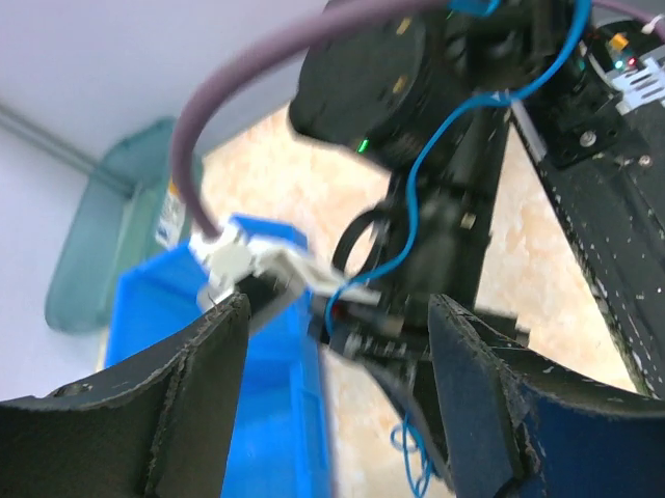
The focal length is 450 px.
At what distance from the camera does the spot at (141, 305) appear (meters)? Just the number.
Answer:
0.577
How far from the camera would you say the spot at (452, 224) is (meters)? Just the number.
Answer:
0.210
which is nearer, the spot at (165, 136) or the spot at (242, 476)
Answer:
spot at (242, 476)
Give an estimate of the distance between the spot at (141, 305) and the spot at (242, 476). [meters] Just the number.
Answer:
0.247
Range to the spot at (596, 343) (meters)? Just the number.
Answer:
0.355
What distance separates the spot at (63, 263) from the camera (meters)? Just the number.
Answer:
0.758
